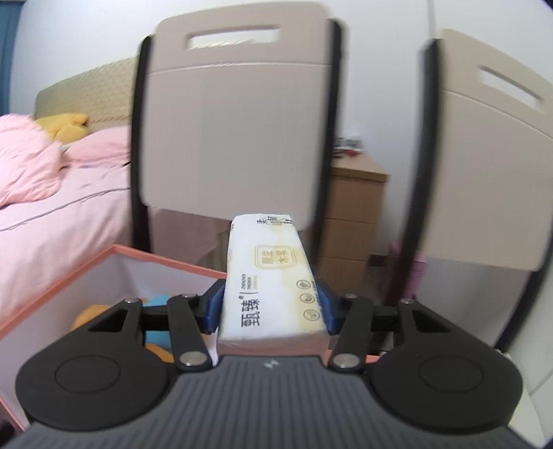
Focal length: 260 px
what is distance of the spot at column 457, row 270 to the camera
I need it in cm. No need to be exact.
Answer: Roughly 69 cm.
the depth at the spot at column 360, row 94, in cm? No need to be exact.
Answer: I'd say 102 cm.
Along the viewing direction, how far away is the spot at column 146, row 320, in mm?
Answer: I'd say 84 mm.
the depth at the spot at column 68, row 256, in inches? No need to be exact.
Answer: It's about 12 in away.
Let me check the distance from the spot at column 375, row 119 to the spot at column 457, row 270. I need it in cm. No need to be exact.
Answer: Around 74 cm, point to point.
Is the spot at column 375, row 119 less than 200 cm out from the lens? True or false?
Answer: true
